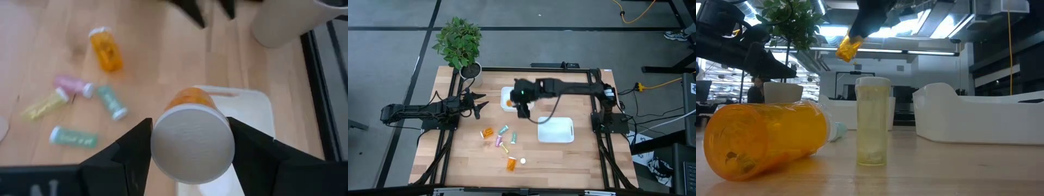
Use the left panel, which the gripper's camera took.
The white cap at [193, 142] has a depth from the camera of 8.9 cm.
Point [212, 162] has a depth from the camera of 9.1 cm.
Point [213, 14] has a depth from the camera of 41.3 cm.
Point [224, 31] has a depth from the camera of 40.3 cm.
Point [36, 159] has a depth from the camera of 27.6 cm.
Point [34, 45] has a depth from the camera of 33.2 cm.
